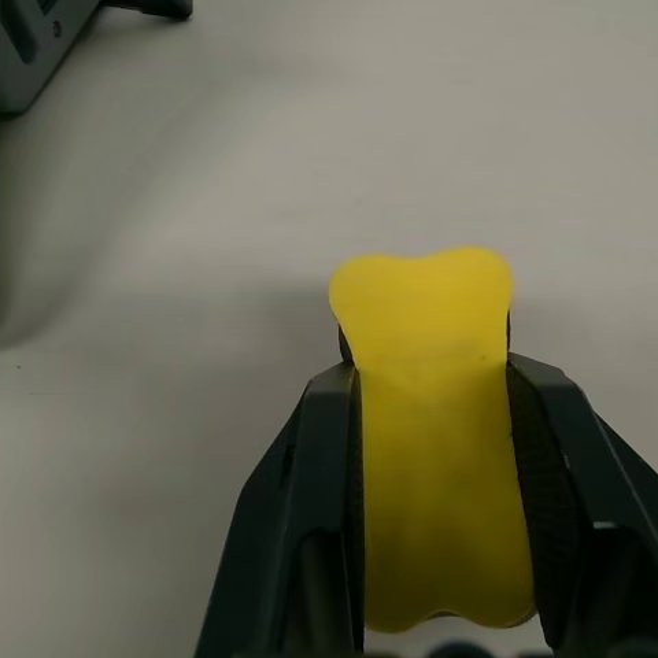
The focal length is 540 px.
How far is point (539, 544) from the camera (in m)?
0.075
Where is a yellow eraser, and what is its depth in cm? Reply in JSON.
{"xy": [431, 410], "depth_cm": 9.0}
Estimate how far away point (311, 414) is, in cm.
7.5
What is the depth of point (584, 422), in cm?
7.2
